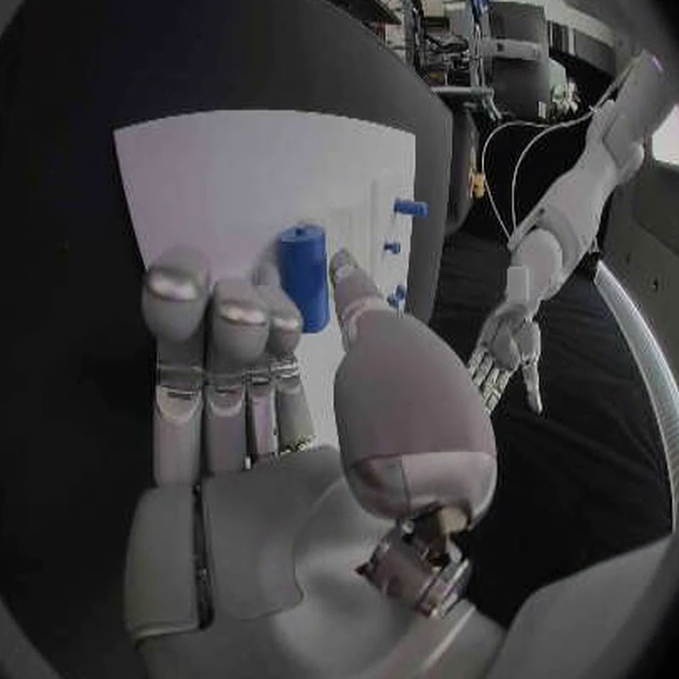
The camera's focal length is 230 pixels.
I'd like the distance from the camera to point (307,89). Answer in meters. 0.121 m
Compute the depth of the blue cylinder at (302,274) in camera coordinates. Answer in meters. 0.136 m
